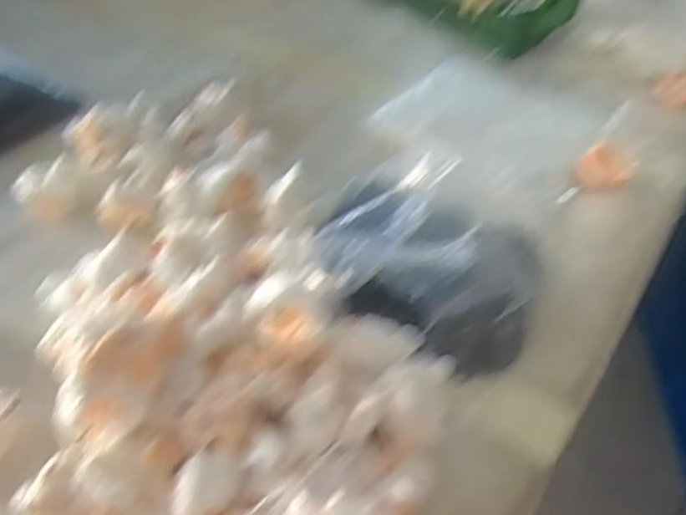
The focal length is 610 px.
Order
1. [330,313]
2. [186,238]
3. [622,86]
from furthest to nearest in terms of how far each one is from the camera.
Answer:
1. [622,86]
2. [186,238]
3. [330,313]

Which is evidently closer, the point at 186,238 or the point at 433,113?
the point at 186,238

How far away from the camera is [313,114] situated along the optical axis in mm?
671

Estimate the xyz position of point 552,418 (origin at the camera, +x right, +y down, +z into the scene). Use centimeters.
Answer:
(13.8, 10.6, 40.1)

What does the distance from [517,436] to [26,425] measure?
0.32 meters

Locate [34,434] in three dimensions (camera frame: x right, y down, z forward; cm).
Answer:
(-20.3, 11.6, 40.3)

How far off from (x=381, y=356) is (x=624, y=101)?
411 mm

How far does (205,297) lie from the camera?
1.346 ft

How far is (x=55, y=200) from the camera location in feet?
1.81

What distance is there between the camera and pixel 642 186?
572 mm

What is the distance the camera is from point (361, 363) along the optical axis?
38.3 centimetres

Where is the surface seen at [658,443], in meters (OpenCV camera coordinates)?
(0.639, 0.376, 1.236)

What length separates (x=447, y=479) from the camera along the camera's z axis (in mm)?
372

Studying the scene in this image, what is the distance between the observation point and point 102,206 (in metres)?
0.55

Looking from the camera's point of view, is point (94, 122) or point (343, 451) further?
point (94, 122)

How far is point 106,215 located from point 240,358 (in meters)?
0.24

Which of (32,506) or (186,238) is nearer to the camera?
(32,506)

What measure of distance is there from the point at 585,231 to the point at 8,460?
0.47 meters

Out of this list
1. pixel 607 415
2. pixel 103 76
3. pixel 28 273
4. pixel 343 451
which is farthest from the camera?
pixel 607 415

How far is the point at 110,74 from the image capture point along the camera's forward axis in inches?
29.34

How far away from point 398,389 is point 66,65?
60.1 centimetres

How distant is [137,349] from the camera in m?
0.36

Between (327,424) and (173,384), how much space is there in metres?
0.10
